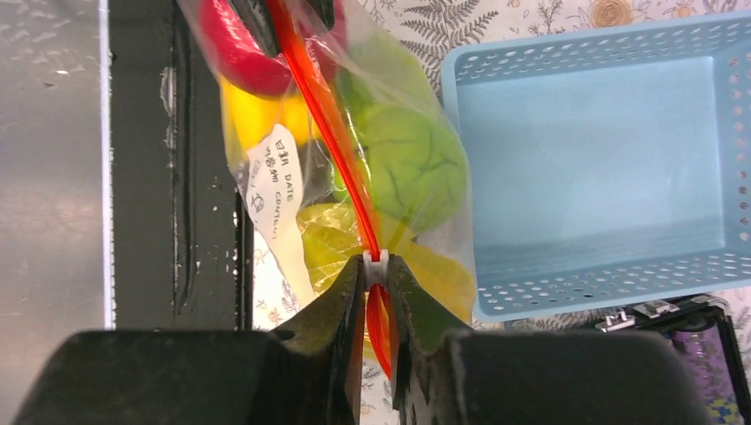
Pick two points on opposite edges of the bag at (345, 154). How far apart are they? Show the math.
True size ≈ 11.3 cm
Edge pixels: (238, 187), (450, 124)
Apparent size = √((450 − 238)² + (187 − 124)²) = 221 px
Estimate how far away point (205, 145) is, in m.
0.36
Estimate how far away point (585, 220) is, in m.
0.38
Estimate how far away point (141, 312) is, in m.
0.37
